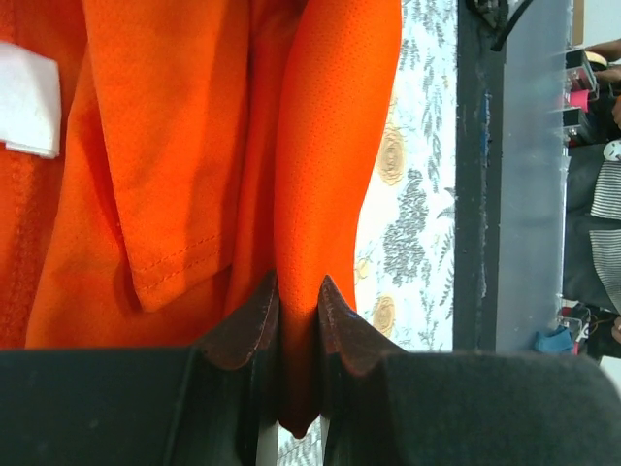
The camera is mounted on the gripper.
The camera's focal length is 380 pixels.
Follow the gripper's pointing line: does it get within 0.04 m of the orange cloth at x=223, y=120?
no

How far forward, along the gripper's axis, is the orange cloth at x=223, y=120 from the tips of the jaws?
approximately 38 mm

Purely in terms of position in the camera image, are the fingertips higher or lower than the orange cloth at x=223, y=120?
lower

